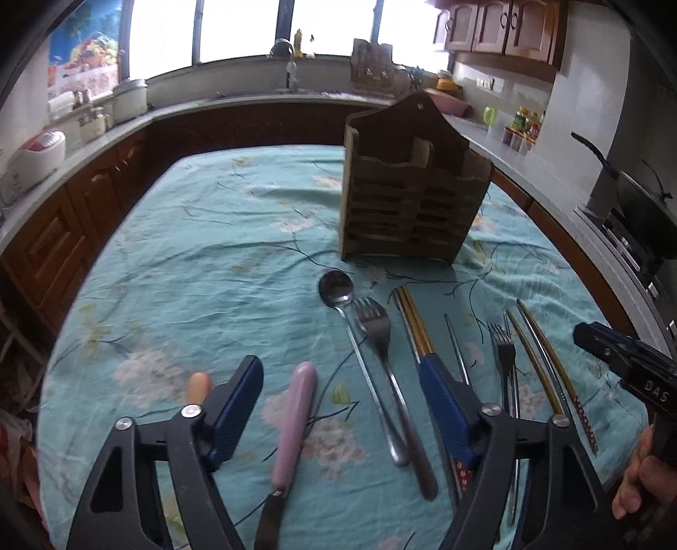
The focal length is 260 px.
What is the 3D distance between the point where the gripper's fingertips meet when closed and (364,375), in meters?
0.105

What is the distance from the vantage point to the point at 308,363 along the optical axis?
0.720 feet

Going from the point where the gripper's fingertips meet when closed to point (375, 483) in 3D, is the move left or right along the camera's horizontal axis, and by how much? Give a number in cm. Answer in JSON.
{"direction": "right", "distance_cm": 2.6}

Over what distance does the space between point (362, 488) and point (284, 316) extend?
0.176 m

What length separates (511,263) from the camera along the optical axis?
367mm

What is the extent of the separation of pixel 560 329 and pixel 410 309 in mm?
250

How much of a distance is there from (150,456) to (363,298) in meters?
0.250

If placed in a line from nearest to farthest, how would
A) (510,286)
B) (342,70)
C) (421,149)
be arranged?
(421,149)
(510,286)
(342,70)

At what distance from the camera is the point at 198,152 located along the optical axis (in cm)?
126.0

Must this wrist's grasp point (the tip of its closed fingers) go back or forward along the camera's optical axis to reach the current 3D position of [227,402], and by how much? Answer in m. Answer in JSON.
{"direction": "back", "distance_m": 0.053}

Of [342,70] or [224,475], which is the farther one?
[342,70]

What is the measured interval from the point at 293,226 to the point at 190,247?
5.84 inches

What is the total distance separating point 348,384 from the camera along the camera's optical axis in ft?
0.713

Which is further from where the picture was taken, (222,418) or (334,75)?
(334,75)

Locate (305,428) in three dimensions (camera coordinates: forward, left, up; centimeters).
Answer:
(18.5, 2.9, -11.0)

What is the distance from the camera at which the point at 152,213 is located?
359 mm

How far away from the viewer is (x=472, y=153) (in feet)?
0.872

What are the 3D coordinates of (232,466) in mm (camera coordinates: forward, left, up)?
(155, 84, -136)

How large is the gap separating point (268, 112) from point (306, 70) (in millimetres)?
707

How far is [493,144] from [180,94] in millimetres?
2196

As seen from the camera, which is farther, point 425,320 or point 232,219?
point 232,219

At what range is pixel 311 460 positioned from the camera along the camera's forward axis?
169mm

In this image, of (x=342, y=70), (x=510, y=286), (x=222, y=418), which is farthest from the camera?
(x=342, y=70)

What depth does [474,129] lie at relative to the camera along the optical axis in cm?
111.5

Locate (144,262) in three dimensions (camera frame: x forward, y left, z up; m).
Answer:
(0.281, 0.269, 0.038)

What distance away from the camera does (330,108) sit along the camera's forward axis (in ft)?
3.967

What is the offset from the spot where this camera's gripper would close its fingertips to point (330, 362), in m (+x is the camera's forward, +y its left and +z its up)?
(0.099, 0.010, -0.031)
